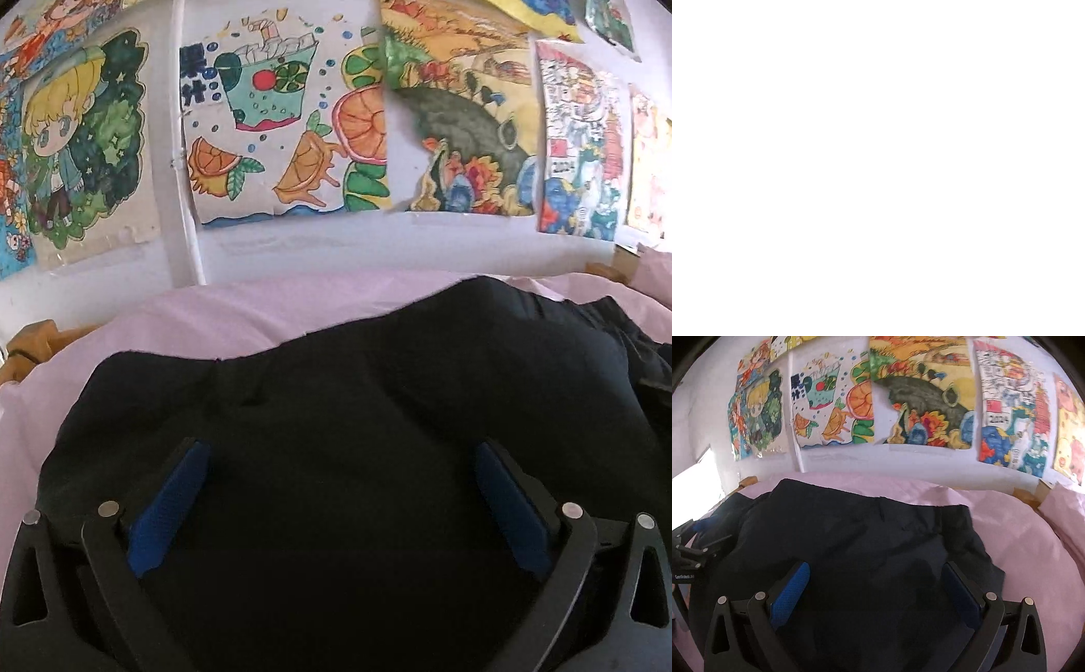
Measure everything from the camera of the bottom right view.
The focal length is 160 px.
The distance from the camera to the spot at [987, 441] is 29.6 centimetres.
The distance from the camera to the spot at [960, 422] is 29.7 centimetres.
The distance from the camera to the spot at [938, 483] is 40.6 centimetres.
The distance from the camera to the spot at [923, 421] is 33.1 centimetres.
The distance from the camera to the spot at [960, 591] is 7.7 centimetres.
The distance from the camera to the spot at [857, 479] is 39.1 centimetres.
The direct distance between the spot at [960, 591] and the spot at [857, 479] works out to 35.6 centimetres.
